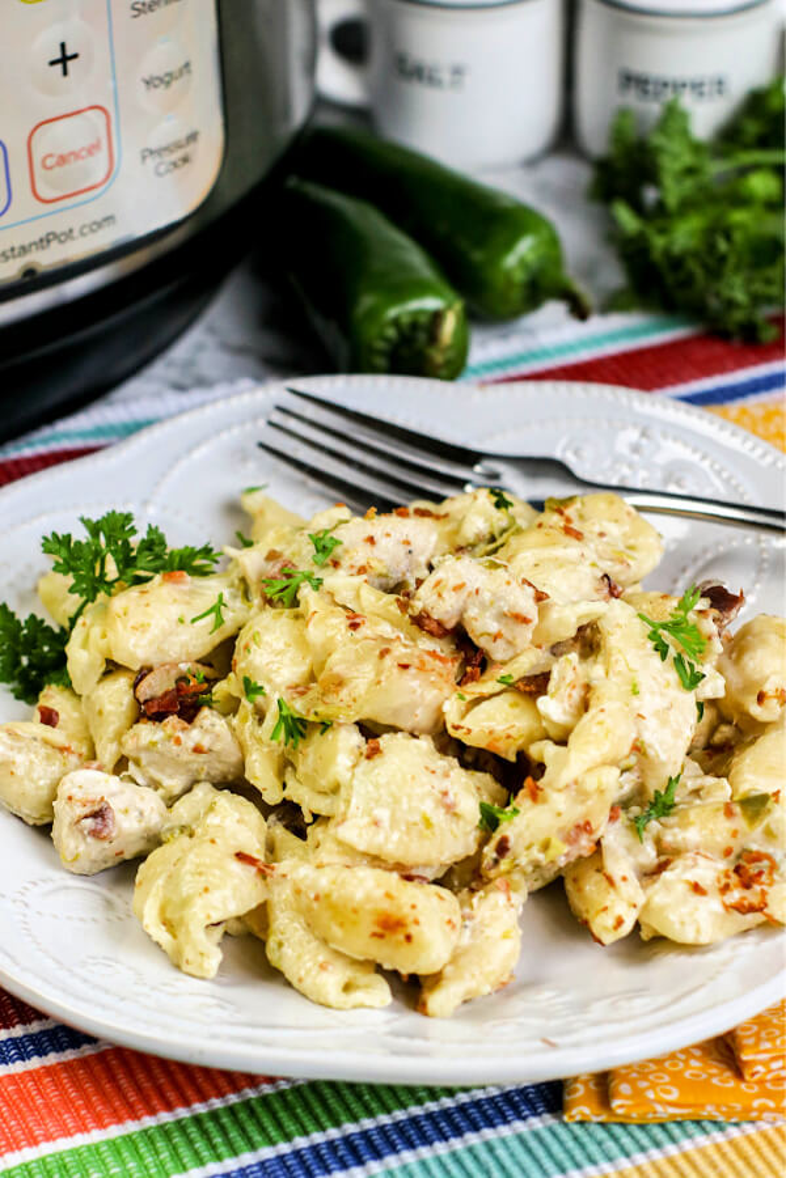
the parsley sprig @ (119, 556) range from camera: 0.488m.
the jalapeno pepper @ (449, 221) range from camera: 0.653m.
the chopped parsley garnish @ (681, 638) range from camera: 0.450m.
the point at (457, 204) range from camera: 0.654m.
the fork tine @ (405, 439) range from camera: 0.538m.
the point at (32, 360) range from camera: 0.552m.
